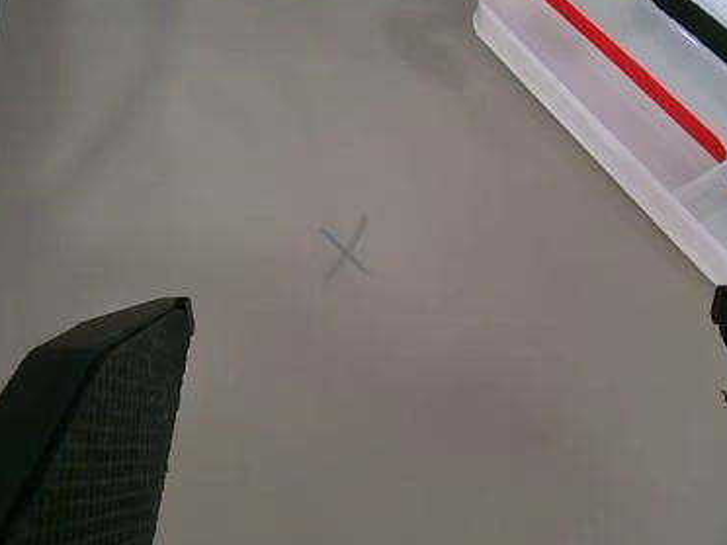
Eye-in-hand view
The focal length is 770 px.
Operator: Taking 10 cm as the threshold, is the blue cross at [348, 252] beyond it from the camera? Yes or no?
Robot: Yes.
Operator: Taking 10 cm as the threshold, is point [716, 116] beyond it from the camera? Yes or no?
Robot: Yes.
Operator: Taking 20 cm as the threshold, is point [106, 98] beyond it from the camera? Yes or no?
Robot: Yes.
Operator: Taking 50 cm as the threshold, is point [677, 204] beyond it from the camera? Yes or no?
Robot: No.
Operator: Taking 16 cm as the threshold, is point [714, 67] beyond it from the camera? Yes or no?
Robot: Yes.
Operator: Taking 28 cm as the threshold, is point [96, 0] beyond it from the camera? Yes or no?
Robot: Yes.
